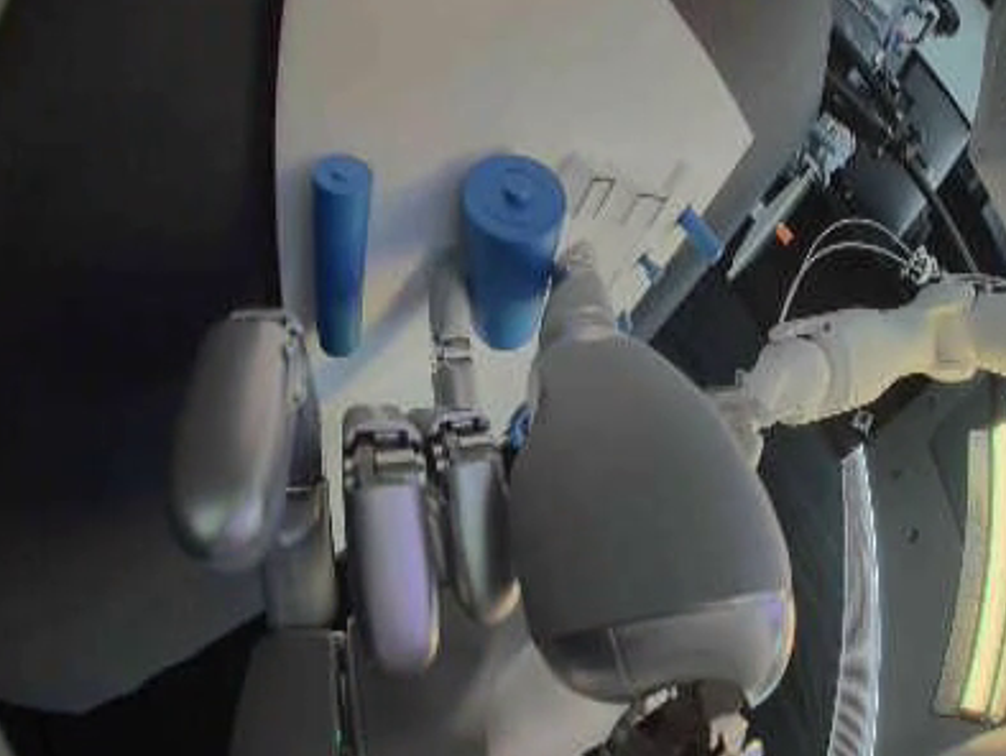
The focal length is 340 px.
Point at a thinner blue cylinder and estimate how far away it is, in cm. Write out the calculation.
Position in the image: (340, 254)
Edges: (340, 157), (340, 356)
Span in pixels = 356 - 157 = 199 px
Real span ~ 4.6 cm
Distance = focal length * real span / span in pixels = 340 * 4.6 / 199 = 7.9 cm
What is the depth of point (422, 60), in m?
0.069
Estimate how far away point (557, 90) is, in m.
0.102
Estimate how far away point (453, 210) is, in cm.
11.3
